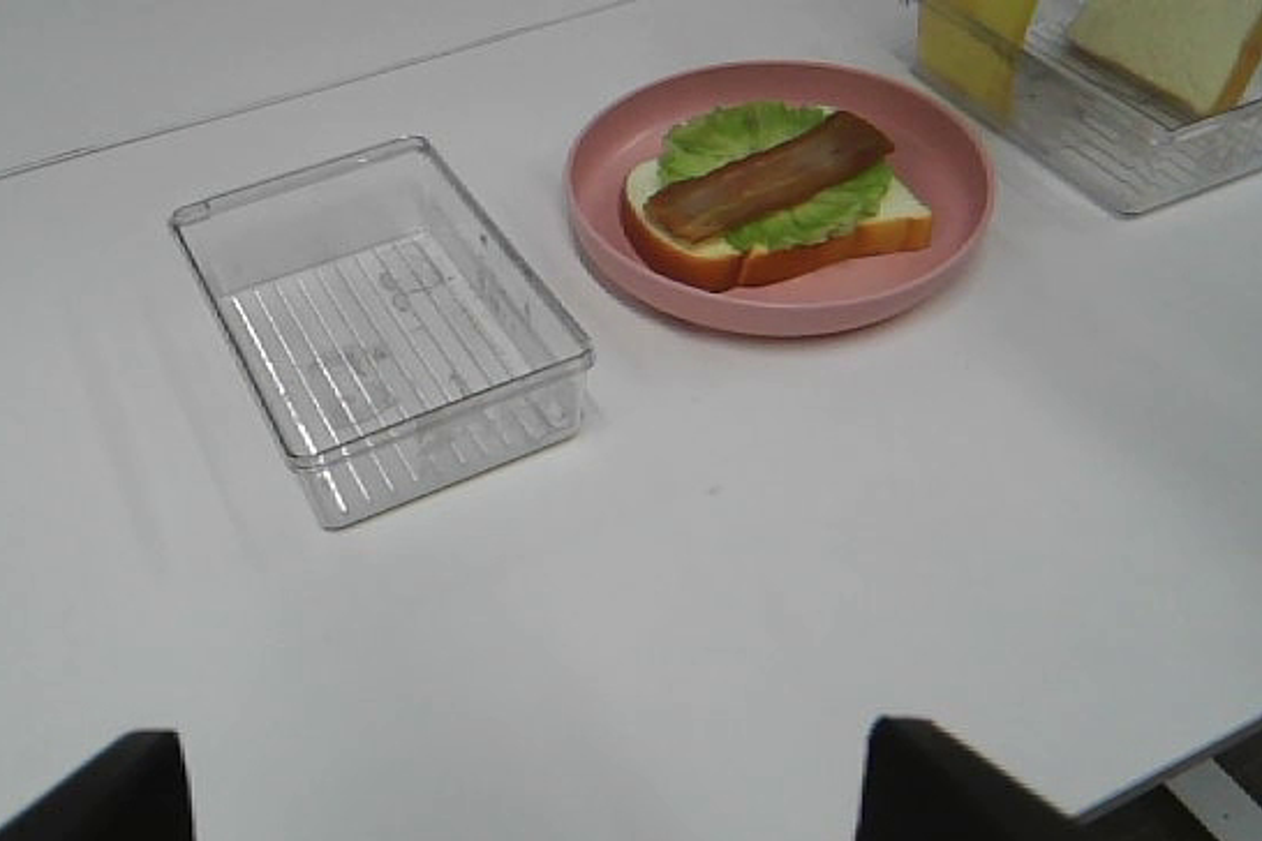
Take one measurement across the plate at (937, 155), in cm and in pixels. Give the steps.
Physical size ≈ 20.4 cm
Edges: (569, 198), (992, 198)
Apparent size = 992 − 569 = 423 px
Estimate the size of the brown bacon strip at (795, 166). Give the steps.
Physical size ≈ 12.1 cm
Edges: (662, 225), (878, 130)
Apparent size = √((878 − 662)² + (225 − 130)²) = 236 px
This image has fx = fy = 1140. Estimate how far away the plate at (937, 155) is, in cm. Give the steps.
Distance from the camera = focal length × physical size ÷ apparent size = 1140 × 20.4 ÷ 423 = 55.0 cm
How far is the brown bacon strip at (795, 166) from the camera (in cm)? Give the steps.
Distance from the camera = focal length × physical size ÷ apparent size = 1140 × 12.1 ÷ 236 = 58.4 cm
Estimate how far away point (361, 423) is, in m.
0.512
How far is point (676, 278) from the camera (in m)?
0.553
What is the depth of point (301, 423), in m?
0.514
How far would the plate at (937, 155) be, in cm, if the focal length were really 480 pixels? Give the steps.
Distance from the camera = focal length × physical size ÷ apparent size = 480 × 20.4 ÷ 423 = 23.1 cm
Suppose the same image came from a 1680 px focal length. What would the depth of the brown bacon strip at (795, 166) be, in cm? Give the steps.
Distance from the camera = focal length × physical size ÷ apparent size = 1680 × 12.1 ÷ 236 = 86.1 cm
